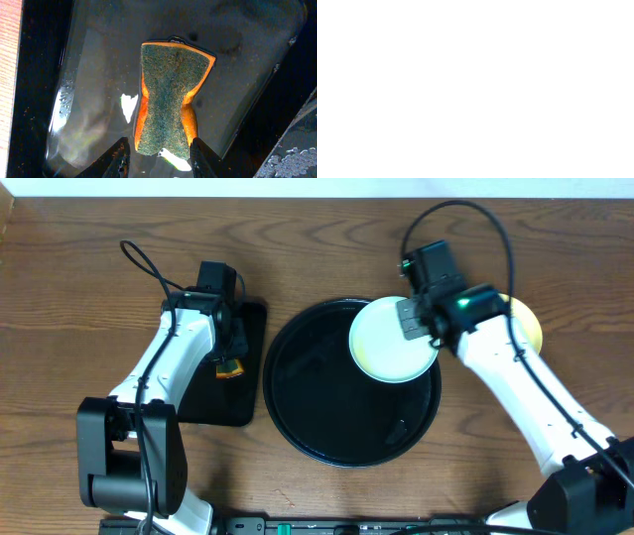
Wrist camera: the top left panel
What's the planar correction from the current tool axis to the orange sponge @ (168, 96) in inches?
right: 0.3 in, up: 0.6 in
How far forward until the jaws are level with the orange sponge @ (168, 96)?
[a] 0.6 in
[b] 1.3 in
[b] 1.3 in
